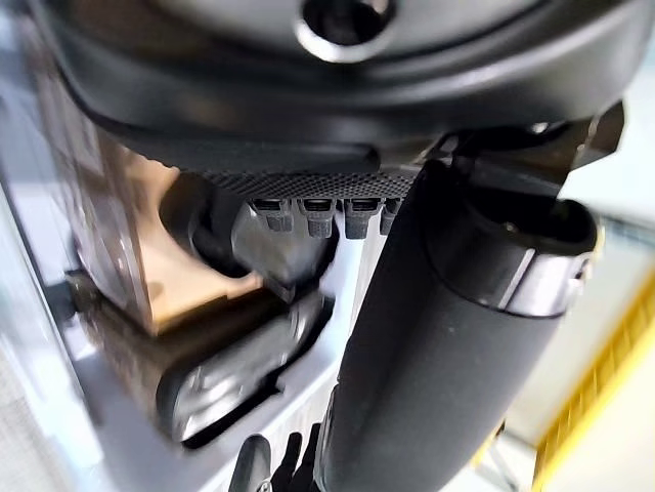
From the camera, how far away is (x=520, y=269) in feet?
0.157

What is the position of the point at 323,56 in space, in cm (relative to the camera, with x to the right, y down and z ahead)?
(-0.2, -2.7, 4.1)

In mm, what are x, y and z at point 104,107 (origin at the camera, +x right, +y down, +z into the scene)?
(-40, -26, 53)

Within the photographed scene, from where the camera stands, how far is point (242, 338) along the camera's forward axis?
0.391m

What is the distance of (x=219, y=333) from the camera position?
0.386 metres

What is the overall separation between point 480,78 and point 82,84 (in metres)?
0.060

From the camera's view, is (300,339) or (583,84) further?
(300,339)

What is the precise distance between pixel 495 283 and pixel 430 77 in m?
0.032

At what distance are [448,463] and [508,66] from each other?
8.2cm

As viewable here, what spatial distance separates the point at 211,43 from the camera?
43mm

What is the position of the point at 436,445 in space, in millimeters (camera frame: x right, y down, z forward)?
(22, 43, 71)

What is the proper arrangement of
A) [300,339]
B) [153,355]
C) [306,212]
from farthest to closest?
1. [300,339]
2. [153,355]
3. [306,212]

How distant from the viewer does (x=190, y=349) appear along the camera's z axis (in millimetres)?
361

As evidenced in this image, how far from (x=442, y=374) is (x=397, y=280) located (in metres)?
0.021

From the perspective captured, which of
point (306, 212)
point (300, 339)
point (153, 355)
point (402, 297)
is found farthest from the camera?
point (300, 339)

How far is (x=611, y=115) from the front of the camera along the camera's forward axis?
0.051 metres

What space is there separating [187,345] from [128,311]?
0.089 metres

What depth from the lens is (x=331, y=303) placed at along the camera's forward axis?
1.666ft

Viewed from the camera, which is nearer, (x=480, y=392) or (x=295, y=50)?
(x=295, y=50)

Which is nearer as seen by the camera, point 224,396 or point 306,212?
point 306,212

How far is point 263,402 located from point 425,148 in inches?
18.96

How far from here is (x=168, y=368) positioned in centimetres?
34.3

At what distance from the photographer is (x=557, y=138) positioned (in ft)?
0.162
